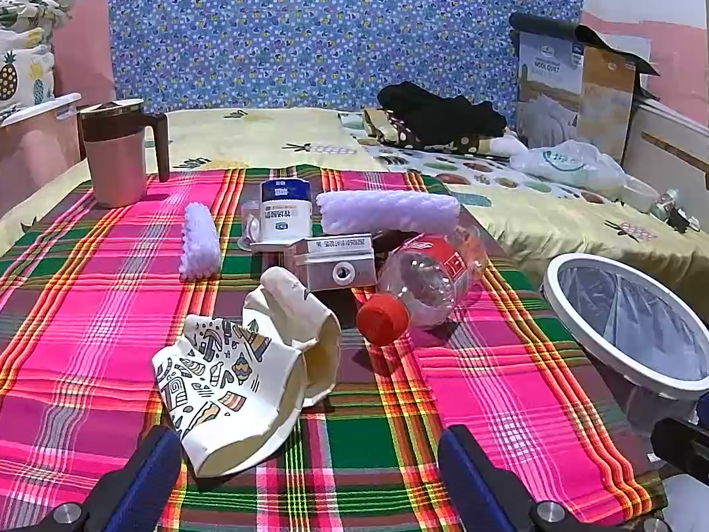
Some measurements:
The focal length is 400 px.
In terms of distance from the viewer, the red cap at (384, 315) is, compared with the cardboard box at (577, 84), closer.
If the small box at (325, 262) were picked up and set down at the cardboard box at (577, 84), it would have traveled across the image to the right.
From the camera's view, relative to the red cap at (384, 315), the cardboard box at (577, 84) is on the right.
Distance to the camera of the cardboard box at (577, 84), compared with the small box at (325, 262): farther.
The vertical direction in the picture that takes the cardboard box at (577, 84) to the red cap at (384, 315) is down.
